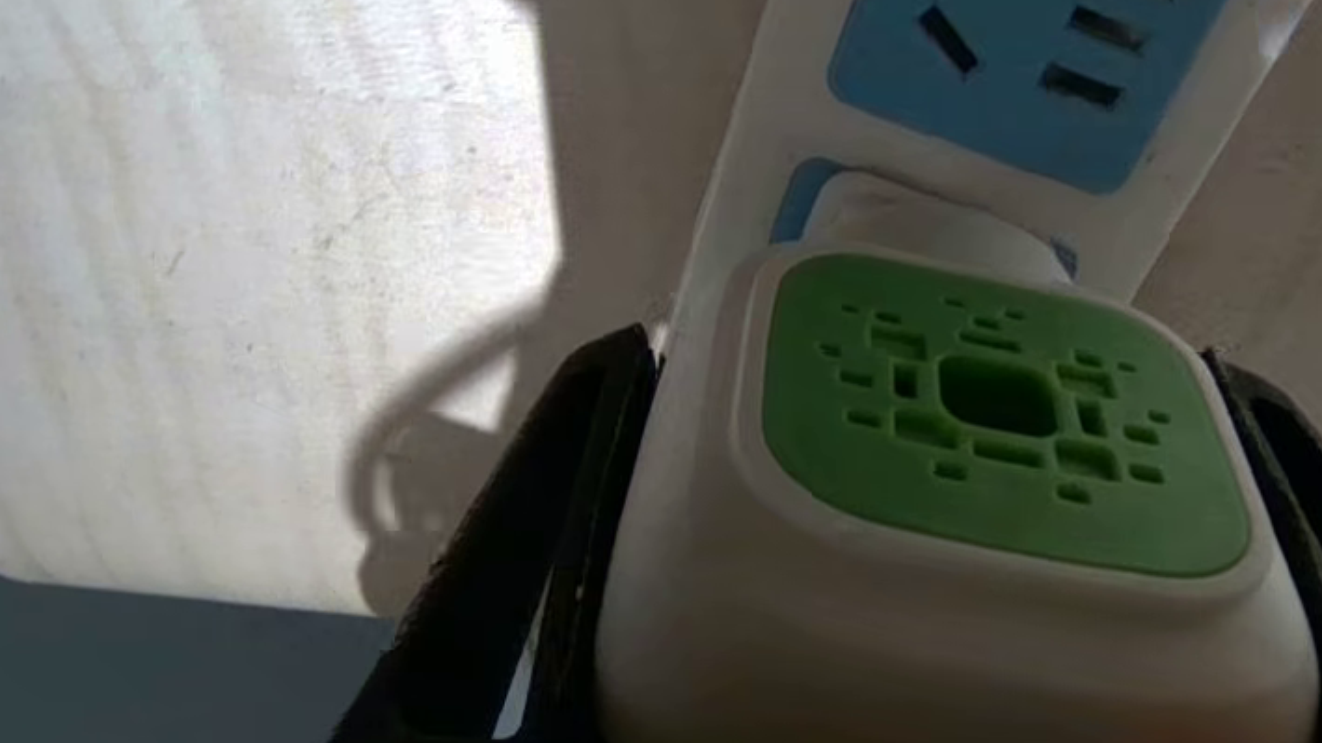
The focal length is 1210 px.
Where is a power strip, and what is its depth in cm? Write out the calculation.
Location: (1030, 10)
Edges: (768, 0), (1226, 139)
Size in the image = √((1226 − 768)² + (139 − 0)²) = 479 px
Real size ≈ 5.1 cm
Distance = focal length × real size ÷ size in the image = 1210 × 5.1 ÷ 479 = 12.9 cm
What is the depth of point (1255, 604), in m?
0.079
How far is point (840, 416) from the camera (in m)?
0.084
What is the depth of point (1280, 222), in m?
0.164
